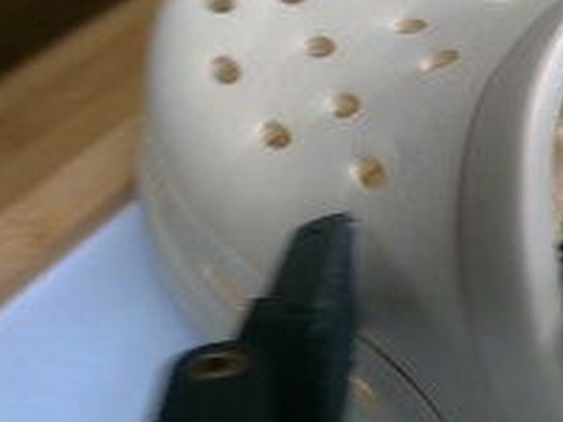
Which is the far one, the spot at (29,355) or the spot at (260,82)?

The spot at (29,355)

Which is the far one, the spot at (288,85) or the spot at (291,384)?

The spot at (288,85)

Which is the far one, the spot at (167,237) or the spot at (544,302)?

The spot at (167,237)

